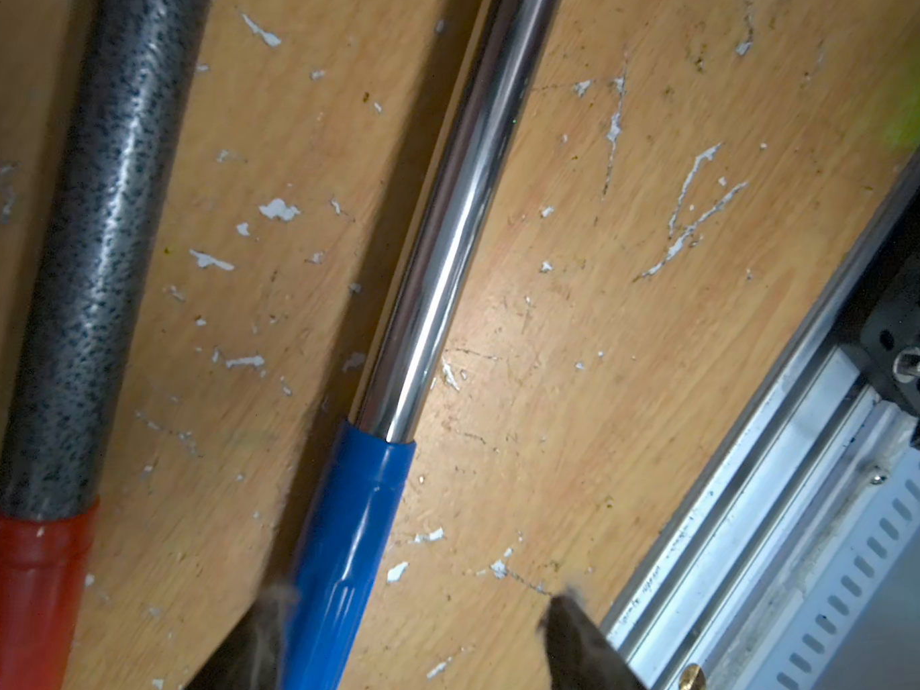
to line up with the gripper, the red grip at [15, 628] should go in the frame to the right.
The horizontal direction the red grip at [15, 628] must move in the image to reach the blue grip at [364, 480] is right.
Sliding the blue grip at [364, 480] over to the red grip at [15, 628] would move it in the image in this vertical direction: down.
